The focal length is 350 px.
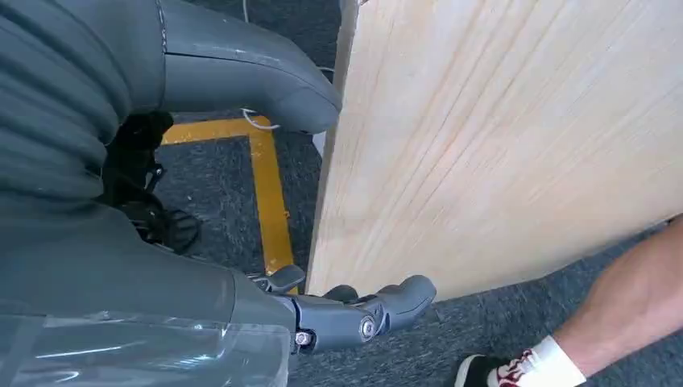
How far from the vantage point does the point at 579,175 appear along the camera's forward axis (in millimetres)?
314

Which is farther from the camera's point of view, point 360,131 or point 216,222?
point 216,222

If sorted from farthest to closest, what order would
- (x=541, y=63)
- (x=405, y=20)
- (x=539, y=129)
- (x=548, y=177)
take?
1. (x=548, y=177)
2. (x=539, y=129)
3. (x=541, y=63)
4. (x=405, y=20)

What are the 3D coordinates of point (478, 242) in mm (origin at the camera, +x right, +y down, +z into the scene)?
(169, 57, 429)

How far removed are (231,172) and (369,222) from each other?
0.653 m

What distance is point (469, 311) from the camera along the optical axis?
30.75 inches

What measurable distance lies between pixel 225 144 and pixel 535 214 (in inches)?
29.32

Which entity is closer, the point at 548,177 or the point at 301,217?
the point at 548,177

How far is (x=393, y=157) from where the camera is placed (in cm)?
21.0

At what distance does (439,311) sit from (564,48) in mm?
696

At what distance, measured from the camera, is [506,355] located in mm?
746

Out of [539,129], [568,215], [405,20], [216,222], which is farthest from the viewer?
[216,222]

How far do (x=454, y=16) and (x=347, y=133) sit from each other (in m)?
0.071

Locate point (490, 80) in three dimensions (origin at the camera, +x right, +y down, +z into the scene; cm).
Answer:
(7.4, -5.7, 17.2)

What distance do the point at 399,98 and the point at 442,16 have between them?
0.042 meters

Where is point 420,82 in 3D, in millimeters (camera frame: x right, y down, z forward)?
(36, -52, 161)

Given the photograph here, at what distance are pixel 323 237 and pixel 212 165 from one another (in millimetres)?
662

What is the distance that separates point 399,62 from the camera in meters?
0.147

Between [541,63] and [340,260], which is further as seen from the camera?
[340,260]

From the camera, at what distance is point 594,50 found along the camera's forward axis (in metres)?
0.172

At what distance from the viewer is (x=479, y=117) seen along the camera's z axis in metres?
0.197

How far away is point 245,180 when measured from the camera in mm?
860

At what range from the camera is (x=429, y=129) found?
19.5 cm
